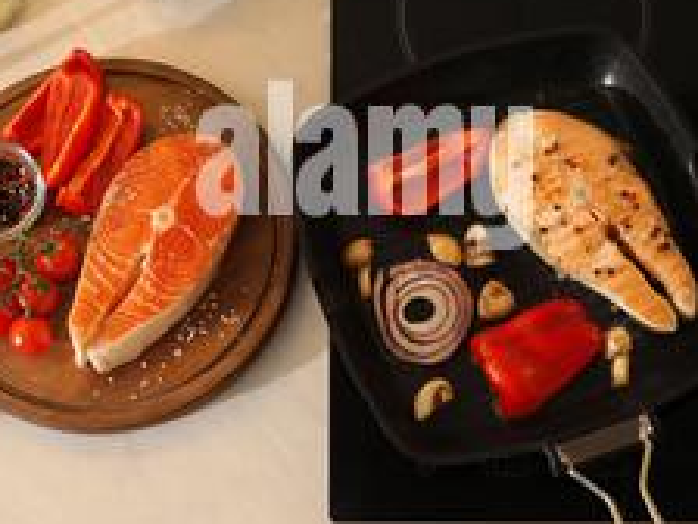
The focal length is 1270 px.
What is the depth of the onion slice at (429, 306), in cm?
93.7
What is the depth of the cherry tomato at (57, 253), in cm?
94.5
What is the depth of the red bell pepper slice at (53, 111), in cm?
98.3
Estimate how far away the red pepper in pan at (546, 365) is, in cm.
91.0
